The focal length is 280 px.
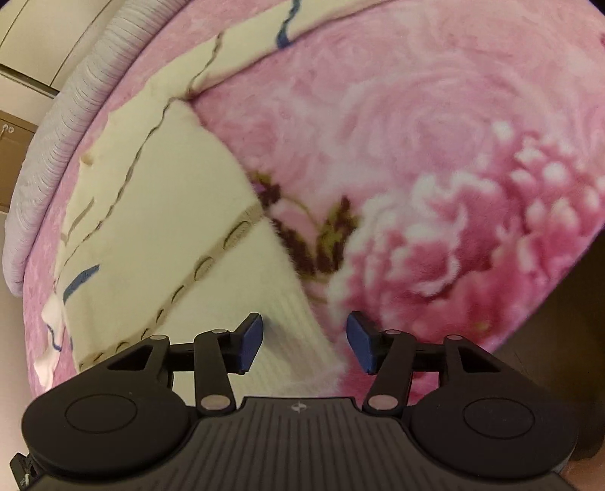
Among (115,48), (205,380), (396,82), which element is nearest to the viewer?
(205,380)

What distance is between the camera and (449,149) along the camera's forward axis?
0.147m

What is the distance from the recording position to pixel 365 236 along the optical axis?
0.536ft

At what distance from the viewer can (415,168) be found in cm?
15.6

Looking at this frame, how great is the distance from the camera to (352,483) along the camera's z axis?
0.115 ft

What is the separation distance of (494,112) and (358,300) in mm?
151

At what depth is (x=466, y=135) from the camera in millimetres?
142

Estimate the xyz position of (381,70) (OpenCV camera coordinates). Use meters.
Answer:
(0.064, -0.148, 0.183)

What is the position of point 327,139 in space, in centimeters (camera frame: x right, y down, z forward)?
(1.8, -8.5, 19.1)

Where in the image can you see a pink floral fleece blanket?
(434,159)

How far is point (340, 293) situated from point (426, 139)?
4.39 inches

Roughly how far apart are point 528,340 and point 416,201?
0.106 m

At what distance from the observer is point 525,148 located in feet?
0.394

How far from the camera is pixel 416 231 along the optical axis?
0.150m

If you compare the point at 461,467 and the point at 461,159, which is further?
the point at 461,159

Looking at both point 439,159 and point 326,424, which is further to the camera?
point 439,159

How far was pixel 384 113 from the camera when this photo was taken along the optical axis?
0.174 metres

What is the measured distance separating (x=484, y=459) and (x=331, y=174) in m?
0.176
